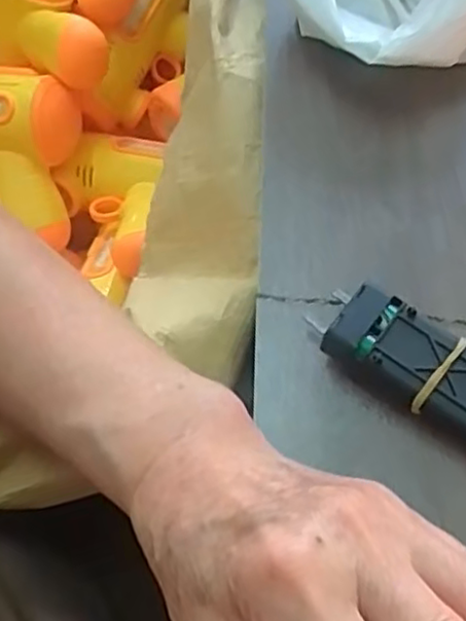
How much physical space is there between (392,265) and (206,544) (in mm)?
154

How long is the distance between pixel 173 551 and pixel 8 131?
0.340 meters

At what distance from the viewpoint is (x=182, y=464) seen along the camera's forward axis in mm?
226

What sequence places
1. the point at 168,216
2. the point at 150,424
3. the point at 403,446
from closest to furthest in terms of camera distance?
the point at 150,424
the point at 403,446
the point at 168,216

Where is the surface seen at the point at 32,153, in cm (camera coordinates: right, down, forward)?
(-13.0, -10.3, 47.5)

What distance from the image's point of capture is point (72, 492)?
1.046ft

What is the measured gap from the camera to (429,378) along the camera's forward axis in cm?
25.1

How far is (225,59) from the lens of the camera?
1.229 ft

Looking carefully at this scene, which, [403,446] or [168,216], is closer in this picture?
[403,446]

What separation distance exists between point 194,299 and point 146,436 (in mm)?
121

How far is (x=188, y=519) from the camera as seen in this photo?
0.207 meters

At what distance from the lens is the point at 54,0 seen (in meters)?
0.490

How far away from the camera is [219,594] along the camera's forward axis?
0.187 m

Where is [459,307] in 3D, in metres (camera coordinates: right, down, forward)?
(0.096, -0.001, 0.287)

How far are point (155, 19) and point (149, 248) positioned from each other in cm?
22.9

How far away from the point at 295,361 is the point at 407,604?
0.127m

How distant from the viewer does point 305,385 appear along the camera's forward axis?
0.281 m

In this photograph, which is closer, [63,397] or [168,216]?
[63,397]

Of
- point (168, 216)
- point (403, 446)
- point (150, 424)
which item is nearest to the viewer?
point (150, 424)

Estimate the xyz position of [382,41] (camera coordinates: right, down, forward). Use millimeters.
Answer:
(70, -125, 317)

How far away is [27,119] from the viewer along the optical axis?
45.6 cm
